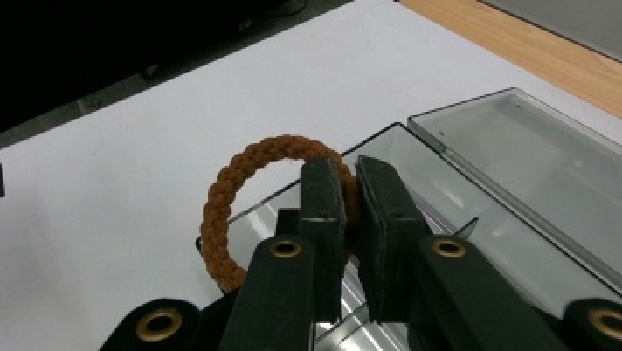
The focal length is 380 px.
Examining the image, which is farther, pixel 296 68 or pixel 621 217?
pixel 296 68

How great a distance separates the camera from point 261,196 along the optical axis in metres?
0.239

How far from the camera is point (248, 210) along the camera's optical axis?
7.01 inches

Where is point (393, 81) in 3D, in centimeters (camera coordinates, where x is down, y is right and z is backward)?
(-7.5, 6.6, -30.0)

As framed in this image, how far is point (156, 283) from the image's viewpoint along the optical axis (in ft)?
0.682

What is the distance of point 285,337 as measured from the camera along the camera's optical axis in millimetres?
51

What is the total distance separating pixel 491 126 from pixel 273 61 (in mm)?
184

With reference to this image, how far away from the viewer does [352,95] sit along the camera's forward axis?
29.3 cm

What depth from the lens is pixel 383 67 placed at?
312mm

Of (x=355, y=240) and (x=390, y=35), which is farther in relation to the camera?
(x=390, y=35)

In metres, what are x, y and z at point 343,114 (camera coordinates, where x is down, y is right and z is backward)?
(-0.046, 0.024, -0.281)

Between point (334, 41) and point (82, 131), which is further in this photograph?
point (334, 41)

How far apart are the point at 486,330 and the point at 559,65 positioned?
36.2cm

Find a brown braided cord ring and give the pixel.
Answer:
(252, 191)

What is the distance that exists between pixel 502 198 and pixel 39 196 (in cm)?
28.1

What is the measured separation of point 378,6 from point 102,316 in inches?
13.70

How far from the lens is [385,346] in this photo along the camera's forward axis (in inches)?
6.96

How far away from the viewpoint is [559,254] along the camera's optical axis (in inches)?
6.23
